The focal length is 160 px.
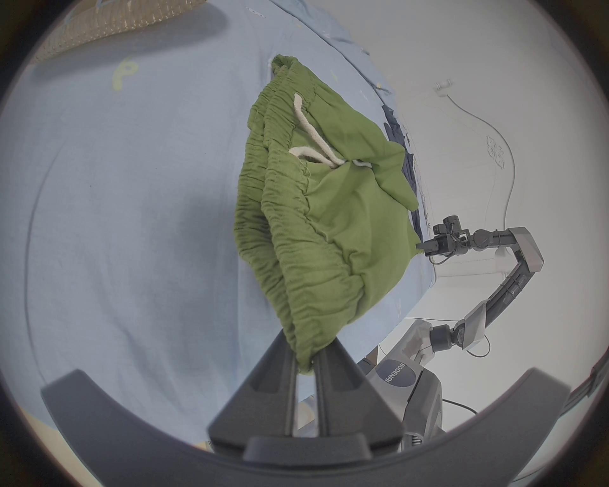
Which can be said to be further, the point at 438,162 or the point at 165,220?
the point at 438,162

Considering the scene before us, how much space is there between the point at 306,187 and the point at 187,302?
111 mm

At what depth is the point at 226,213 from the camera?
0.341ft

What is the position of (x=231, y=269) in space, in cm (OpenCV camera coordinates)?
(-4.8, 1.7, 10.1)

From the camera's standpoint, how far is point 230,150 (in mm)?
109

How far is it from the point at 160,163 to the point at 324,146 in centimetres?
13.1

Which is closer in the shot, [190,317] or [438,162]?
[190,317]

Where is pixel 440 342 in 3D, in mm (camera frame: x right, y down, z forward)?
(406, 298, 354)

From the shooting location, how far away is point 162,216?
3.01 inches

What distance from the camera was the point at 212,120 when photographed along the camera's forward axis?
0.10 metres

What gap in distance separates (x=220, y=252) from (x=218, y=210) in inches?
1.11

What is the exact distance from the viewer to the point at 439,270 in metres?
0.76

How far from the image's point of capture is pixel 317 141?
13.5 cm

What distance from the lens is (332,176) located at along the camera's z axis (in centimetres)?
14.2

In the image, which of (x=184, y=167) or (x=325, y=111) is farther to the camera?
(x=325, y=111)

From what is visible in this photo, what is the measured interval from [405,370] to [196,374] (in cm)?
32.7

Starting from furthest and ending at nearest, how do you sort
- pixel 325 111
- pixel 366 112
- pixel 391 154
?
pixel 366 112 > pixel 391 154 > pixel 325 111

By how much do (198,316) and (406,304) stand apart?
1.447ft

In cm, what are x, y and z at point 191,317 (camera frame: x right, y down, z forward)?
(-6.6, 4.3, 7.9)

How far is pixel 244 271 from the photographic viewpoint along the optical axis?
0.11 m

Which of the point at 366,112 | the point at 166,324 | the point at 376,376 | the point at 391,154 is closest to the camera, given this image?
the point at 166,324

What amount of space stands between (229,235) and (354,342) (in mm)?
192

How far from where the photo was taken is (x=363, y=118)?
151 millimetres
